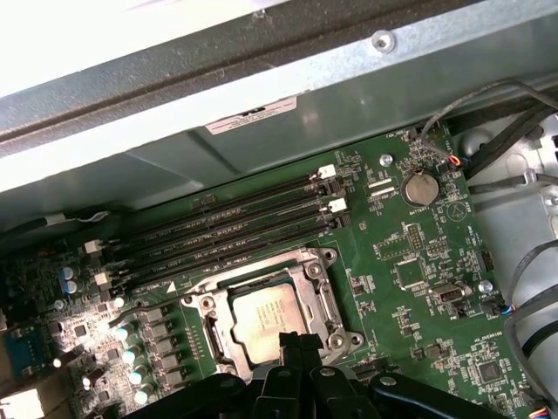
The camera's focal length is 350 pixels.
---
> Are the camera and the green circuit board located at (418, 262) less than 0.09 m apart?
Nope
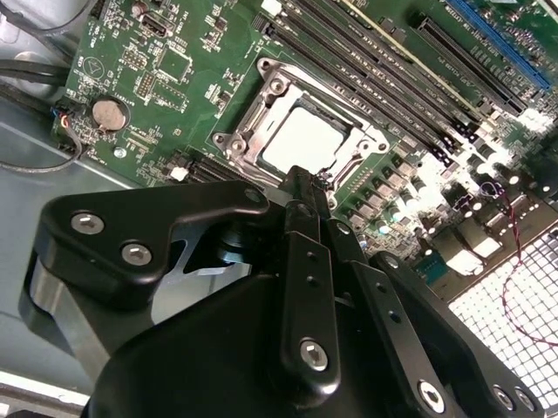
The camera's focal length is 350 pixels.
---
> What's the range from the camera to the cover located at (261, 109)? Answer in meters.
0.213 m
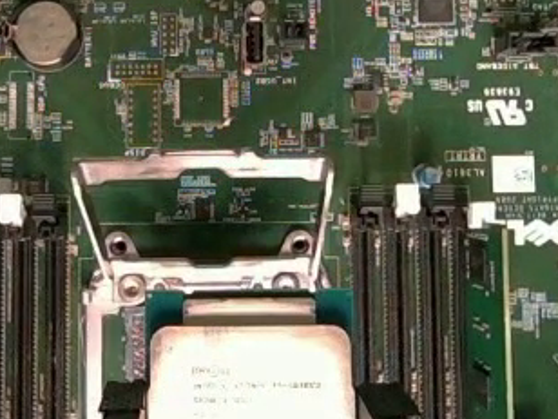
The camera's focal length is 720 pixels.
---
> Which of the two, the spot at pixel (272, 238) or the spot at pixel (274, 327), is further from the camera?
The spot at pixel (272, 238)
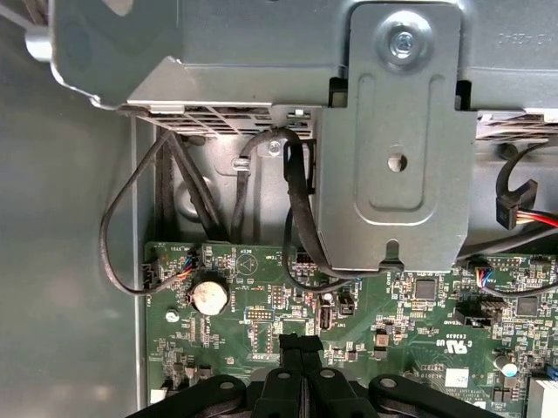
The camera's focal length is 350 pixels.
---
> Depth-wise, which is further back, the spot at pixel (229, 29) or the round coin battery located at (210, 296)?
The round coin battery located at (210, 296)
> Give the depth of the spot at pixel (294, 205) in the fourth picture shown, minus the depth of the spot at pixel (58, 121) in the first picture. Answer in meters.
0.051 m
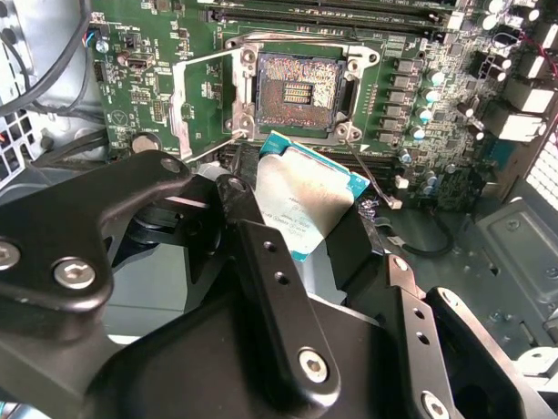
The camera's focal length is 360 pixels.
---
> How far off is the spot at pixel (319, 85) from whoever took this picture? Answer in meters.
0.250 m
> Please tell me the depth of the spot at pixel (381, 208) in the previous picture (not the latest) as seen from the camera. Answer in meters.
0.111 m
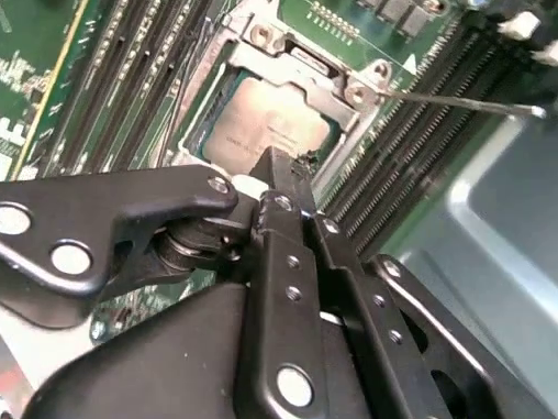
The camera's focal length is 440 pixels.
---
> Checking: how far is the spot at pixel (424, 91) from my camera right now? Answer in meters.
0.188 m
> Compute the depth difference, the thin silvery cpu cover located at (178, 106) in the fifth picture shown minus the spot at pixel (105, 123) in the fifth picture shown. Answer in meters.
-0.076 m
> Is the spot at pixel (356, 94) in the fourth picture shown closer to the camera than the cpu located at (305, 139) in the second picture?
Yep
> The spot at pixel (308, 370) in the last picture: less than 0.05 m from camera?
Nope
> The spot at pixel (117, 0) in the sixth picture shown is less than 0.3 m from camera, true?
Yep
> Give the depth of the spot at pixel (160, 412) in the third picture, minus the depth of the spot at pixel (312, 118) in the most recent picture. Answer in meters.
-0.036 m
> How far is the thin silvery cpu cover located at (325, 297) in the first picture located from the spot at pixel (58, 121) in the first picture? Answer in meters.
0.174 m
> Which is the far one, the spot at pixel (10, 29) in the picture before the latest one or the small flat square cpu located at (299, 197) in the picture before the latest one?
The spot at pixel (10, 29) in the picture before the latest one
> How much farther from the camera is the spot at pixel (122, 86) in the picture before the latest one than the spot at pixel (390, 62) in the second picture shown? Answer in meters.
0.055 m
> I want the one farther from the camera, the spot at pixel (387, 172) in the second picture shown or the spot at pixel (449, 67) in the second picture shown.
The spot at pixel (387, 172) in the second picture shown
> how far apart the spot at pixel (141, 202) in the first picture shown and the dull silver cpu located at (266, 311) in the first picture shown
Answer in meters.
0.100 m
